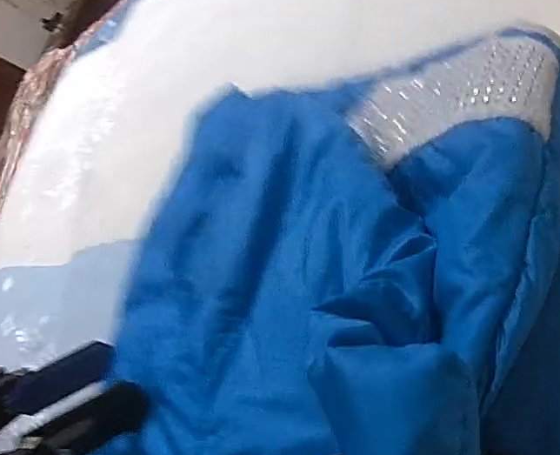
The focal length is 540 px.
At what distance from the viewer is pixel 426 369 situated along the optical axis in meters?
0.078

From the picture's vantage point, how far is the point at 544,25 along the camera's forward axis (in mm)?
245

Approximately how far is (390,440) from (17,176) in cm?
84.8

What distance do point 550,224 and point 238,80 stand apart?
347 mm

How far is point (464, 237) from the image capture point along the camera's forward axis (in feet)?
0.337

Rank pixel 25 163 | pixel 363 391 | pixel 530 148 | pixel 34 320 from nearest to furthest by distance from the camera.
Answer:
pixel 363 391
pixel 530 148
pixel 34 320
pixel 25 163

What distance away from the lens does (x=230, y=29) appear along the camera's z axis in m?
0.457

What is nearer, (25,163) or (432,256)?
(432,256)

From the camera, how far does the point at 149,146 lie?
47.8 cm

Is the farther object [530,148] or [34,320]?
[34,320]

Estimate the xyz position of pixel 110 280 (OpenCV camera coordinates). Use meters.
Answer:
(-0.149, 0.043, 0.449)

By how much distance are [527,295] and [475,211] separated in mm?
22

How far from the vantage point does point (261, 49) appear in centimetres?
41.0

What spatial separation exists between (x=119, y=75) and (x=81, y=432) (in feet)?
1.602

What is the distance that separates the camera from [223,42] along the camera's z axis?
456mm

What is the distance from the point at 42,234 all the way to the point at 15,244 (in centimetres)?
10.2

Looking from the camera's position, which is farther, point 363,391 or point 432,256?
point 432,256

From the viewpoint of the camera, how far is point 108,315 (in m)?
0.433

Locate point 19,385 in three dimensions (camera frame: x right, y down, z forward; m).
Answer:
(-0.123, 0.066, 0.215)

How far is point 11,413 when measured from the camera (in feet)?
0.681

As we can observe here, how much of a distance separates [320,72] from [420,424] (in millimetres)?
305

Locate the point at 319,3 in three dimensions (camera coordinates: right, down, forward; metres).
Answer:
(0.022, -0.171, 0.382)

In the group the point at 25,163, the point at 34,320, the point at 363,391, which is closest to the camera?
the point at 363,391
